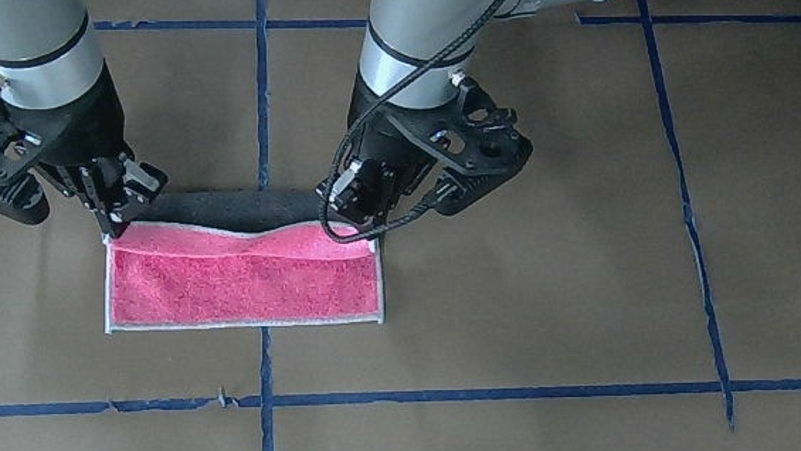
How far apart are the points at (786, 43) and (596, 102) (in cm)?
22.6
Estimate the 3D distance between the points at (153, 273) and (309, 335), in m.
0.151
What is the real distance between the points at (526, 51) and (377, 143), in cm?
36.2
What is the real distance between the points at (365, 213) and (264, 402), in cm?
18.4
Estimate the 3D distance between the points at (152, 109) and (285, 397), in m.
0.321
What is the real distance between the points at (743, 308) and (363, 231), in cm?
35.8
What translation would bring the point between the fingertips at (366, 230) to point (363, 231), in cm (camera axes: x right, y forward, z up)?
-0.3, -2.0, -0.2
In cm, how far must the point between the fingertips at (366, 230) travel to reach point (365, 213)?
6.3
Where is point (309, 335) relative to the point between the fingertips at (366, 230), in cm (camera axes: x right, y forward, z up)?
-4.9, 0.8, -9.2
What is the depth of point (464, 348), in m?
0.863
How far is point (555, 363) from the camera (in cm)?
86.0
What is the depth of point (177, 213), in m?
0.868
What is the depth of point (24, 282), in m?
0.872
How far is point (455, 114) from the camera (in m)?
0.679
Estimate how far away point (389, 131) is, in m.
0.695
